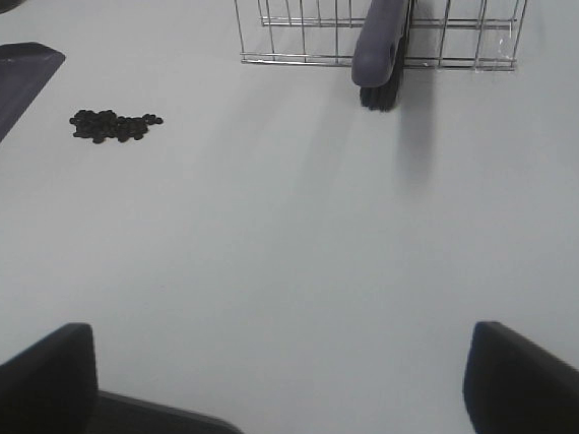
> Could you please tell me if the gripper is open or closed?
The gripper appears to be open.
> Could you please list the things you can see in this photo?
Wire rack, dark-handled brush, small dark pieces, dark flat-edged object, gripper fingers, pale surface.
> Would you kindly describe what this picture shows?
A pale tabletop is seen from a gripper's camera, with a dark-handled brush resting on a wire rack at the top, a cluster of small dark pieces at the upper left, and part of a dark object at the left edge.
> Could you estimate how far the brush @ (382,46) is from the fingertips of the gripper in inches? Leave out the unit.
11.3
